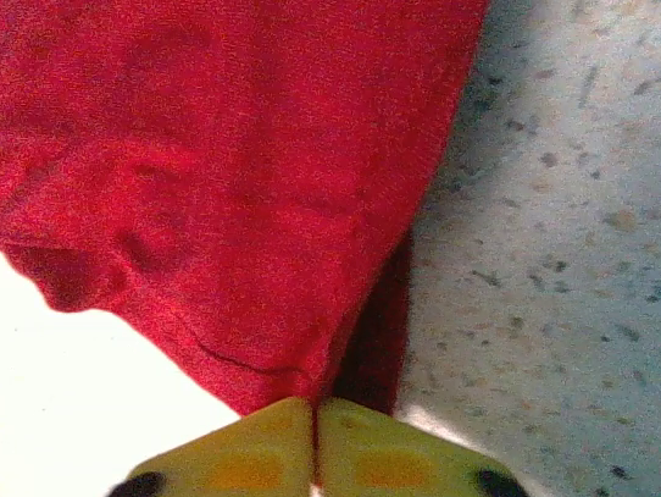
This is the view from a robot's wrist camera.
(1) Where along the depth axis is point x=251, y=203, counting from the camera?
a: 34 centimetres b: 11 centimetres c: 19 centimetres
Solution: b
(2) What distance is point x=216, y=487 from the camera at?
a: 9 centimetres b: 6 centimetres
Solution: b
(3) Need the camera-distance difference: point x=298, y=189 minus point x=277, y=478.
a: 7 centimetres b: 4 centimetres
Solution: b
(4) Point x=620, y=171 — depth?
a: 4 centimetres b: 7 centimetres c: 1 centimetre d: 2 centimetres
Solution: b
(5) Work out how far point x=483, y=298 is from the camera's viewpoint.
a: 36 centimetres b: 18 centimetres c: 4 centimetres d: 9 centimetres
Solution: d
(6) Range to point x=653, y=310?
a: 7 centimetres b: 15 centimetres
Solution: a
